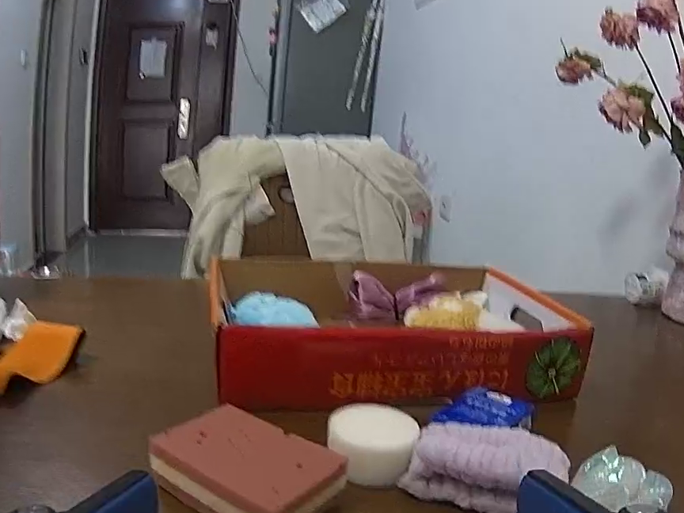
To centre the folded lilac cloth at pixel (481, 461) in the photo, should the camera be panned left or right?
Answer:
right
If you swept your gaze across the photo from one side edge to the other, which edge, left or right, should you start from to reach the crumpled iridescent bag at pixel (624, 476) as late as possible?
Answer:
left
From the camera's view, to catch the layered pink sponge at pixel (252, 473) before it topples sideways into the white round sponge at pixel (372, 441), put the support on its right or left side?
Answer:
right
